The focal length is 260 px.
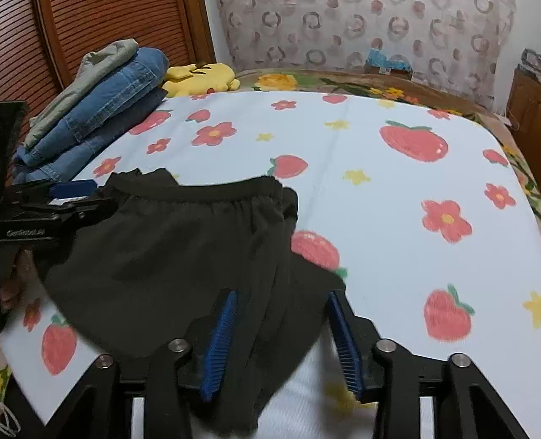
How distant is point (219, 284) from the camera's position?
6.06 inches

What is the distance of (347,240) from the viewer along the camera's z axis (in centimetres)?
16.5

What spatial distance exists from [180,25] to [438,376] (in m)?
1.394

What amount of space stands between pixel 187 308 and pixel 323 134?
0.672 feet

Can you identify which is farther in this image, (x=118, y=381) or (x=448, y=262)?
(x=448, y=262)

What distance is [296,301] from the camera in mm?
135

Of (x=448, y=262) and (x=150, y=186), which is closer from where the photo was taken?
(x=448, y=262)

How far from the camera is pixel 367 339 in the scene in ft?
0.266

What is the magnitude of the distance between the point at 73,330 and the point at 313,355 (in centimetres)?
16.4

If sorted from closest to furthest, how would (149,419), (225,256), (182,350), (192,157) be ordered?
(149,419) → (182,350) → (225,256) → (192,157)

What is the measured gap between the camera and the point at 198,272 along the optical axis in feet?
0.530

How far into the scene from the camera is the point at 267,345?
0.122 m

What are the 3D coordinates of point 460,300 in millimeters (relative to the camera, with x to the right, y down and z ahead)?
(111, 46, 122)

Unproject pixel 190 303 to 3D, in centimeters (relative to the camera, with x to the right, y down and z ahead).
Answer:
(-4.8, 5.0, 14.9)

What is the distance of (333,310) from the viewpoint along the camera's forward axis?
105 millimetres

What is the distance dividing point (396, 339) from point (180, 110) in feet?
1.282

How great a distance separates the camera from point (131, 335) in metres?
0.137

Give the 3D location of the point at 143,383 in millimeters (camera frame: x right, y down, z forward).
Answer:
(-40, 50, 64)

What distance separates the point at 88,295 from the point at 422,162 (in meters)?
0.295

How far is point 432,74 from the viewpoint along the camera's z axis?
133.6cm

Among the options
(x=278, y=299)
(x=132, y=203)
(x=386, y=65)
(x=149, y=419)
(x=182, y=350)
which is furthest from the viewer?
(x=386, y=65)

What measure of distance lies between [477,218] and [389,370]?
162mm
